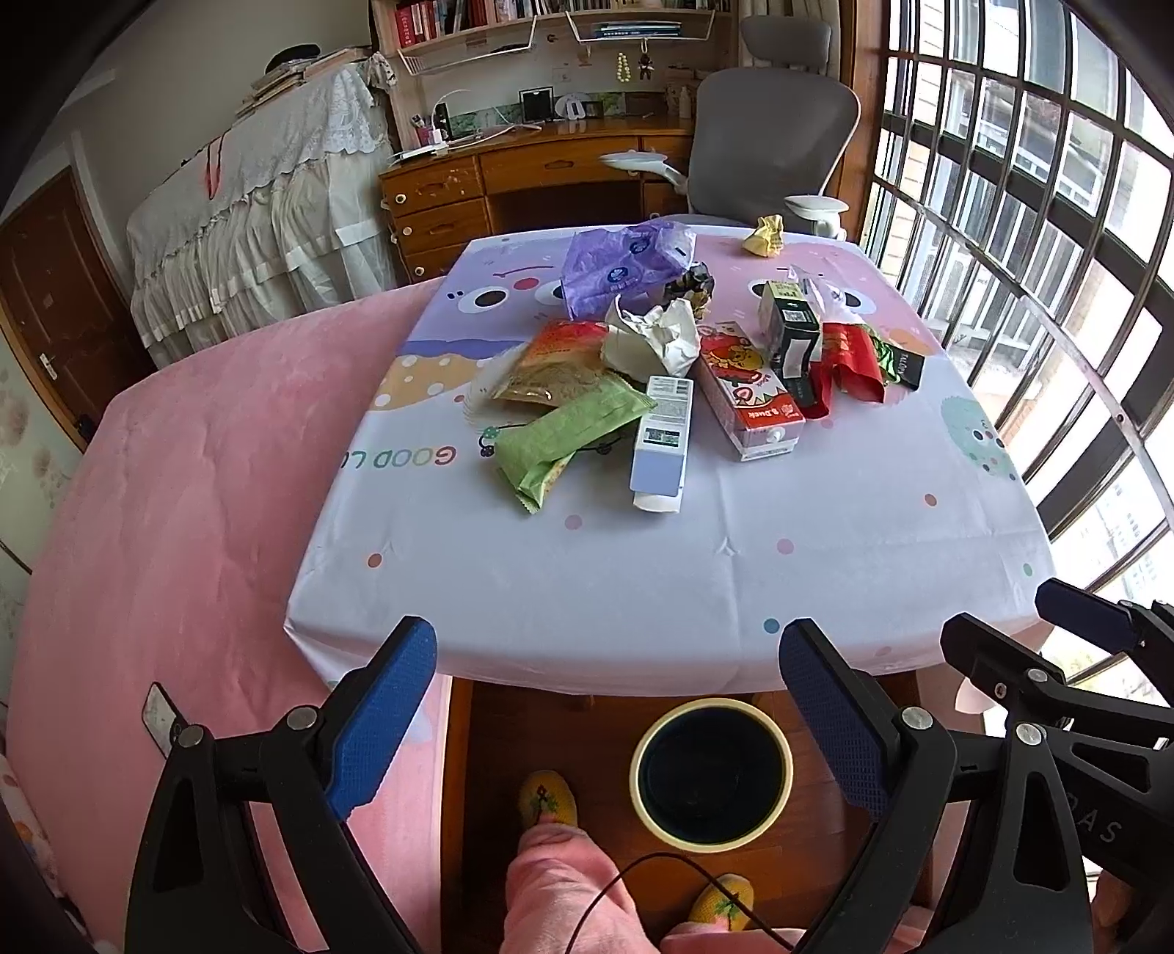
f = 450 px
Which would a lidar pulse from the camera bounce back from sooner: the yellow wad or the red wrapper located at (844, 360)?
the red wrapper
Suppose a hand passes sideways just in front of the lens, blocking the yellow wad later than the green wrapper located at (564, 441). From which side, left or right, did it enter?
left
Suppose a cable pulls the green wrapper located at (564, 441) and the yellow wad toward the lens at the same speed. Does the green wrapper located at (564, 441) arrive first?
yes
